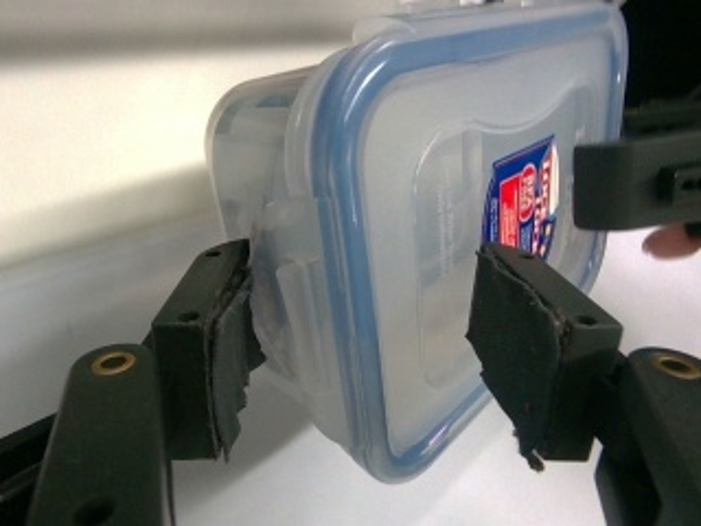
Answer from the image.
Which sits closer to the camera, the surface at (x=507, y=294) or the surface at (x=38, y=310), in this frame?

the surface at (x=507, y=294)

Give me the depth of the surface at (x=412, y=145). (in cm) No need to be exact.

9cm

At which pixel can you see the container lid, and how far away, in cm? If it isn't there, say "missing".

(x=469, y=209), 11cm

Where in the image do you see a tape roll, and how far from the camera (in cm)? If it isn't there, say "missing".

missing

